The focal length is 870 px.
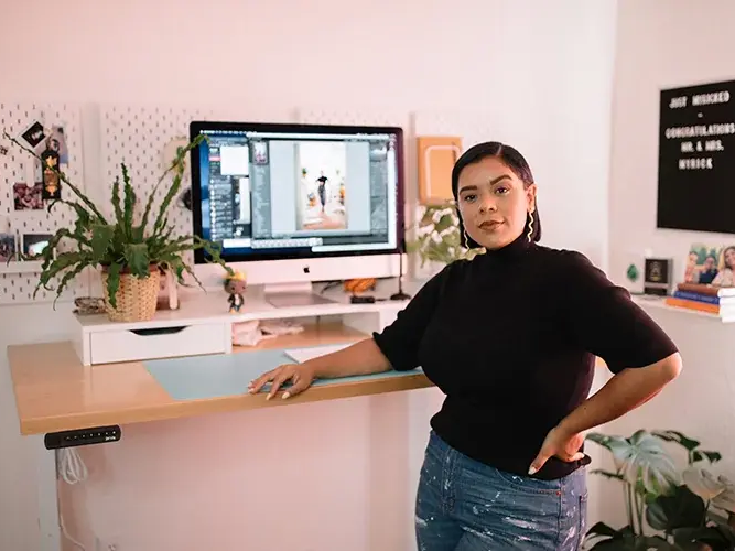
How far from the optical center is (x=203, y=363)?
6.75ft

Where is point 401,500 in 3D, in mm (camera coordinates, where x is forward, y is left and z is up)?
(2748, -108, -716)

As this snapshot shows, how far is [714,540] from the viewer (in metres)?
2.34

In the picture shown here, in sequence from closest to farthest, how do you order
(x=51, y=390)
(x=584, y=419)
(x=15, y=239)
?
(x=584, y=419) < (x=51, y=390) < (x=15, y=239)

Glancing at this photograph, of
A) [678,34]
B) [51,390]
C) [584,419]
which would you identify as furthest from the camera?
[678,34]

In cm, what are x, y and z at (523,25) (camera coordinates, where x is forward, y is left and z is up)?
(287, -52, 83)

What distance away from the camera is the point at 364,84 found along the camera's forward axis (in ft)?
8.62

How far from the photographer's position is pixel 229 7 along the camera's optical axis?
242 cm

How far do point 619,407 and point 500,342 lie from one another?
24 cm

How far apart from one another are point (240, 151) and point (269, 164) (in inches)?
3.4

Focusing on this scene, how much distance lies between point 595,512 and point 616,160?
1257 mm

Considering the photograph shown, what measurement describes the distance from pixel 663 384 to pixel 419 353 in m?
0.52

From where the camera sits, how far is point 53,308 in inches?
90.3

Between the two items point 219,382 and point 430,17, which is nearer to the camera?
point 219,382

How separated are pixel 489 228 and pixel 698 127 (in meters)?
1.31

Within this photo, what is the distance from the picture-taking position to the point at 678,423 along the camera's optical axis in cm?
276

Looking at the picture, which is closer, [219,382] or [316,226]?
[219,382]

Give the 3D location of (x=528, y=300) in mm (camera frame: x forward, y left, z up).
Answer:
(1576, -293, -45)

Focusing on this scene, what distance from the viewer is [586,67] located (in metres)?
2.98

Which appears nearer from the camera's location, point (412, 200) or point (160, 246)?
point (160, 246)

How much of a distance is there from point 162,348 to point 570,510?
1.03m

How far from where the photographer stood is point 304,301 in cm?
239

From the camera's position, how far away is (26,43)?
2192mm
